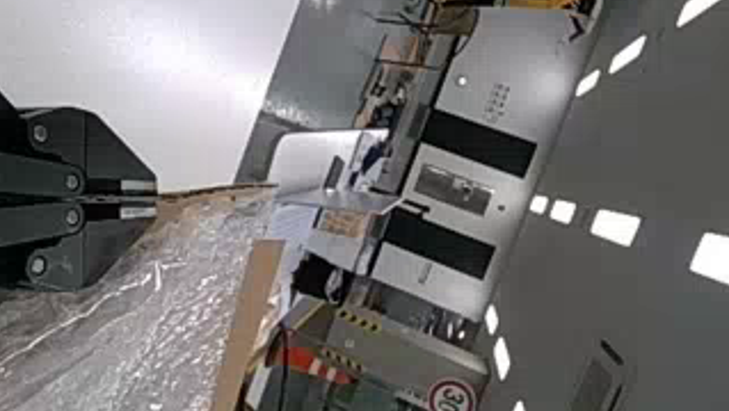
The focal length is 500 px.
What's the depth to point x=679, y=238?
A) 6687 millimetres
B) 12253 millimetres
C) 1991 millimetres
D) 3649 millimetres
D

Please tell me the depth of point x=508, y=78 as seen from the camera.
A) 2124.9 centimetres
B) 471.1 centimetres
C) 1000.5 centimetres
C

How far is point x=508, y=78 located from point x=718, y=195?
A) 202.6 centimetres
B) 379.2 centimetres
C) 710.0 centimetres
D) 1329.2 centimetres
C

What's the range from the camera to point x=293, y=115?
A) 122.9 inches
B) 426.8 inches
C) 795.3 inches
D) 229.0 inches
A

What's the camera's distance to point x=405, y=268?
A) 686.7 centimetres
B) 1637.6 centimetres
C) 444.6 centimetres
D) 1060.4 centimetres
D

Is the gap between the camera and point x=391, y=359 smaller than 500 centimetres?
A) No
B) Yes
A

